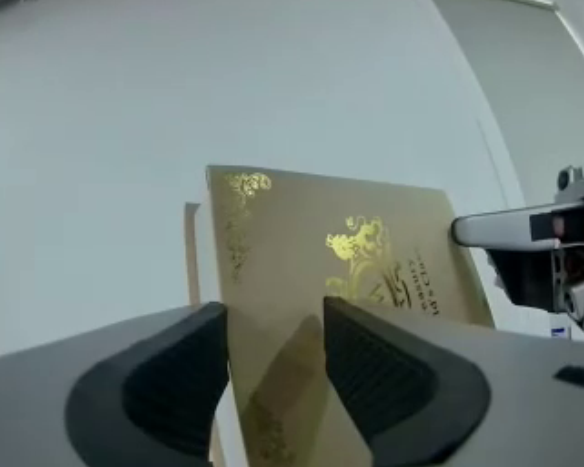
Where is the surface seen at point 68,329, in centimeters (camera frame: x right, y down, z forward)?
(-65.2, 32.6, 68.7)

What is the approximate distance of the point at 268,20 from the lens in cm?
81.8

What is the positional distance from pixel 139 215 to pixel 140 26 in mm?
777

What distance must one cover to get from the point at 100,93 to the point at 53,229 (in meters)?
0.50

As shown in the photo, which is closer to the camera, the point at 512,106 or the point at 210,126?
the point at 210,126

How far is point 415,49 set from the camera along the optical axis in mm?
846

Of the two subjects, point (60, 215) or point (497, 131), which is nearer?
point (60, 215)

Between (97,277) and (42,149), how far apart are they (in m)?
0.52

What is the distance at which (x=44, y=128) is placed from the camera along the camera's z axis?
729 millimetres

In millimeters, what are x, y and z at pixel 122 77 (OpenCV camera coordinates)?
(-614, -536, 765)

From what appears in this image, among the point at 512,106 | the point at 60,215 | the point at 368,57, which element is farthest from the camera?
the point at 512,106

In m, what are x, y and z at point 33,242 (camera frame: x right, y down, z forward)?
(-0.833, 0.079, 0.699)

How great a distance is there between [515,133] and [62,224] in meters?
1.75

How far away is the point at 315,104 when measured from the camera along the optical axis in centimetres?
80.1

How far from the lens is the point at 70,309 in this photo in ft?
2.28

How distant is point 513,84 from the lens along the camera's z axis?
1.00 meters

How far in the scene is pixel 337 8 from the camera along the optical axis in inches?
33.17

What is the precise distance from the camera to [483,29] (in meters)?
1.04

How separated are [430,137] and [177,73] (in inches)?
35.18

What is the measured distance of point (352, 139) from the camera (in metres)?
0.80

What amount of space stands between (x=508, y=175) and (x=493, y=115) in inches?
13.22

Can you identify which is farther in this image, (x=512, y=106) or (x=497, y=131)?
(x=512, y=106)

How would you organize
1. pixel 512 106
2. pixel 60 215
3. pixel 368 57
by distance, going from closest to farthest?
pixel 60 215, pixel 368 57, pixel 512 106
